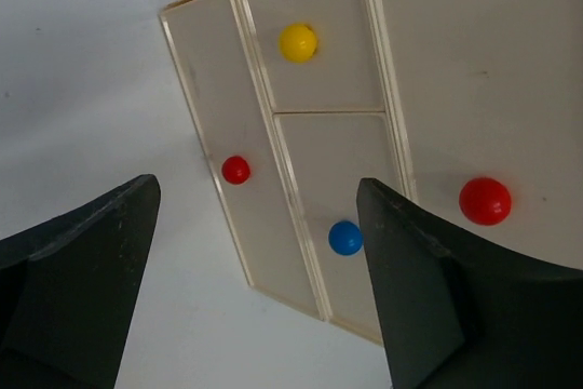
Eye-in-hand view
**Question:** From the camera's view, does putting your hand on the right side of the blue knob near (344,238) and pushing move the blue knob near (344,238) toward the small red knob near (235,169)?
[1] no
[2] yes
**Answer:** 2

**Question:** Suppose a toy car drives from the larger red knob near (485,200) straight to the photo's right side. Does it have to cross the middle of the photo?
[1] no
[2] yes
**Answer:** 1

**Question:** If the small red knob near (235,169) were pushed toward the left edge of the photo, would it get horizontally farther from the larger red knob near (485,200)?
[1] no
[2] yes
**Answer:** 2

